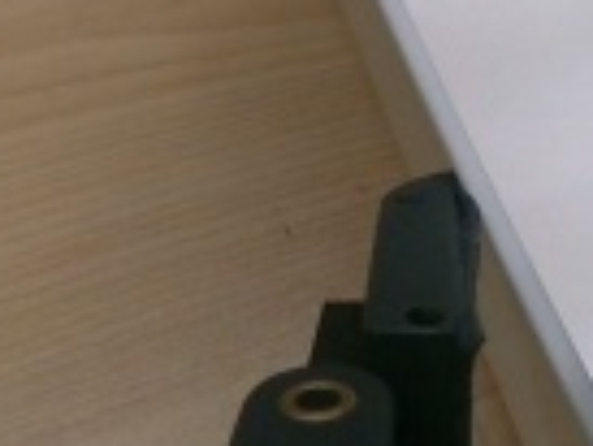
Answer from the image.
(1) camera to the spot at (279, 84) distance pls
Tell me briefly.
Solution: Approximately 22.5 cm.
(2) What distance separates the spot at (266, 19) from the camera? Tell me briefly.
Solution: 23.5 cm, roughly.
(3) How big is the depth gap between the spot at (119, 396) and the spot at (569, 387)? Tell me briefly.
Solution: By about 10.7 cm.
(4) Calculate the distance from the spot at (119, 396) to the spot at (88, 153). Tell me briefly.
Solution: Roughly 5.9 cm in a straight line.
